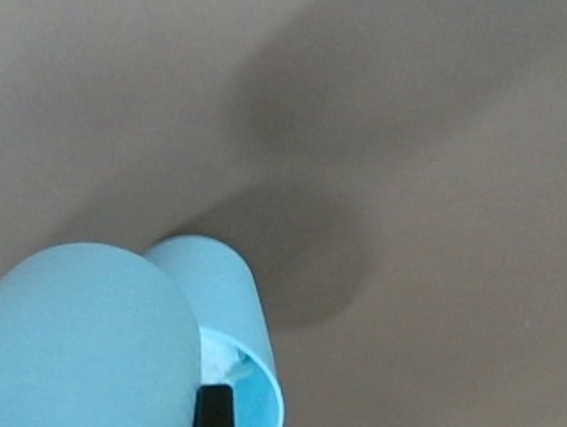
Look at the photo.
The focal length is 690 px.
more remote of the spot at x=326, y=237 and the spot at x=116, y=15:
The spot at x=326, y=237
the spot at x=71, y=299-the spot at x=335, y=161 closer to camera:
The spot at x=71, y=299
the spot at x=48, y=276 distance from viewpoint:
6 inches
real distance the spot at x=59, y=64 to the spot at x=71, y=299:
6 inches
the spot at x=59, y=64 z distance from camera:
10 inches
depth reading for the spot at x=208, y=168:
11 inches
